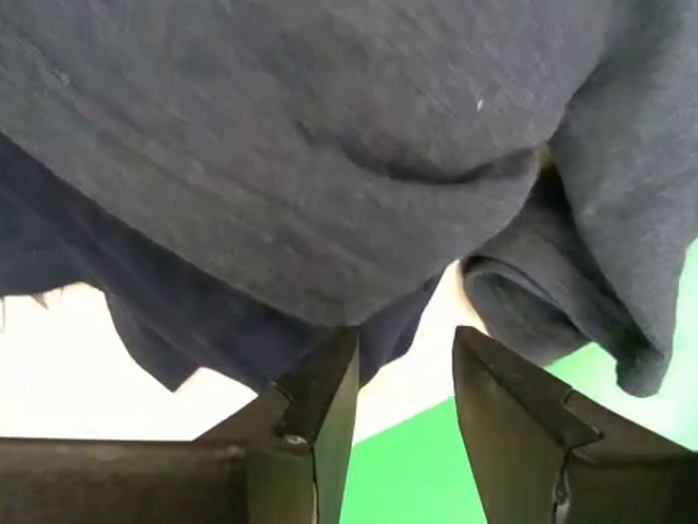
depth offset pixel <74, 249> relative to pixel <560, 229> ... -59 mm
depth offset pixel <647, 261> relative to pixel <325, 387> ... 91 mm
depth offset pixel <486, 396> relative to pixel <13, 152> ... -34 mm
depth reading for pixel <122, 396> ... 169 mm
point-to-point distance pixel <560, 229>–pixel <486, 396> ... 122 mm
